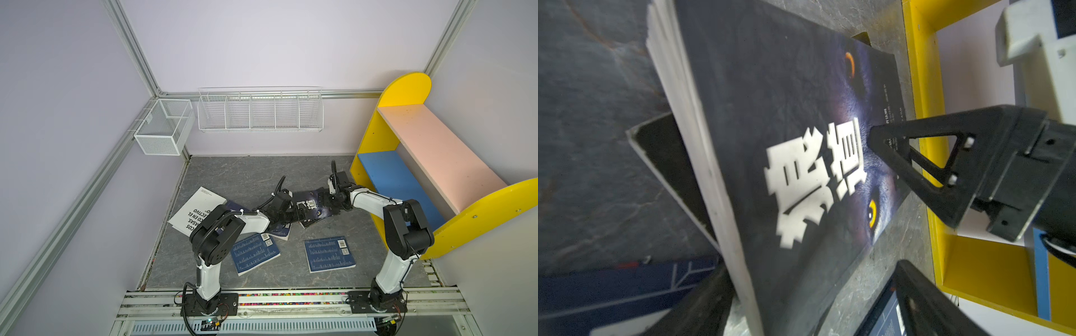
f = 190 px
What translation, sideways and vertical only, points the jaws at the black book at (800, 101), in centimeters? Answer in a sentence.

The sideways and vertical offset from the gripper's axis to the black book at (800, 101) is 0.4 centimeters left and 7.2 centimeters up.

